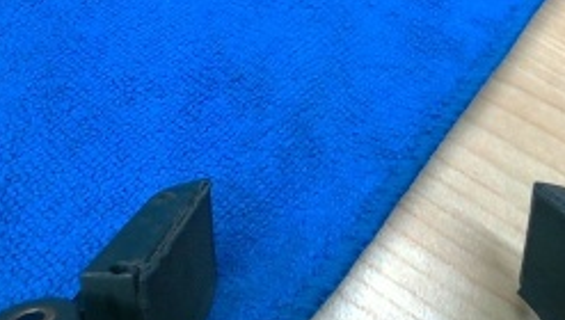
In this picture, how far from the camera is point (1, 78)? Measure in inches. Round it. Around 5 inches.
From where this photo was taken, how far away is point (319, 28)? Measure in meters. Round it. Approximately 0.14 meters.
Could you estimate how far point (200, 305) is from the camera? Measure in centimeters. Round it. About 8 centimeters.
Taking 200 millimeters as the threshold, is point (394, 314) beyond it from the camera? No.
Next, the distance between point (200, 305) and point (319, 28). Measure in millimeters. Close to 85 millimeters.
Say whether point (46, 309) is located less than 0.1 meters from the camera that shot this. Yes.
